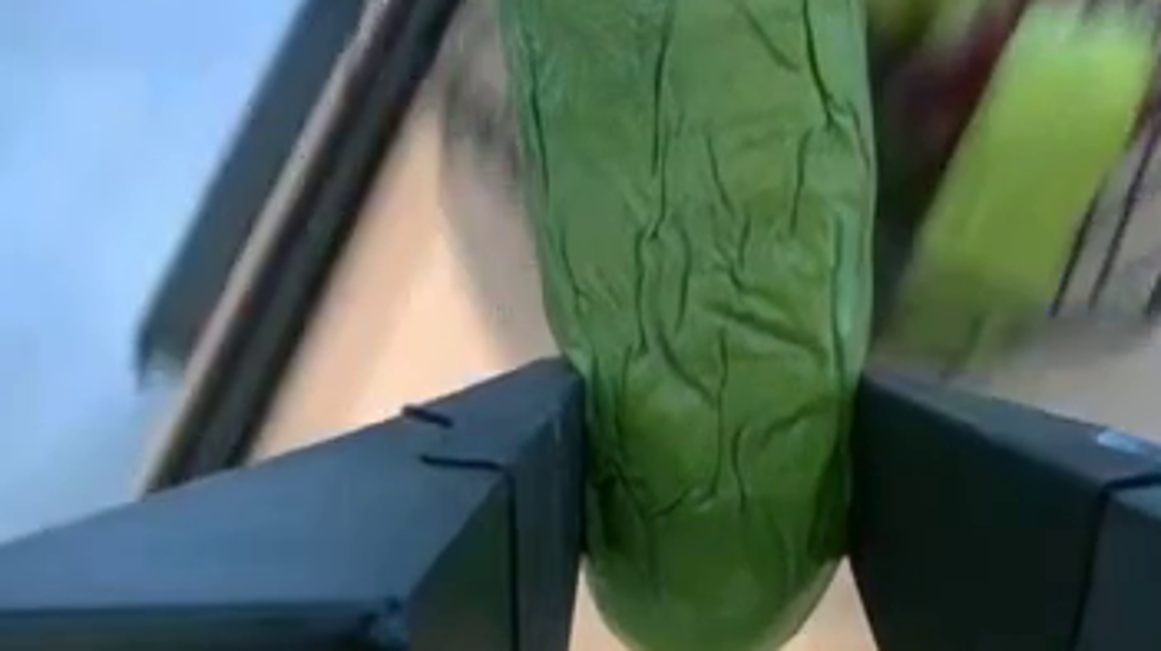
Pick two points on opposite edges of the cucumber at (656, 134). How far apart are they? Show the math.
Actual size: about 3.6 cm
Edges: (520, 160), (868, 96)
Apparent size = sqrt((868 - 520)^2 + (160 - 96)^2) = 354 px
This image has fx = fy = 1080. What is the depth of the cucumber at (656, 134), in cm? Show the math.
Depth = focal length * actual size / apparent size = 1080 * 3.6 / 354 = 11.0 cm
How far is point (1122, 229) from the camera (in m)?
0.359
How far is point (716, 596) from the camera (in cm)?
10.5
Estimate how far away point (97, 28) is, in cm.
148.2
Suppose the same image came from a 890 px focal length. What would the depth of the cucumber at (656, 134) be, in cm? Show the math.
Depth = focal length * actual size / apparent size = 890 * 3.6 / 354 = 9.1 cm
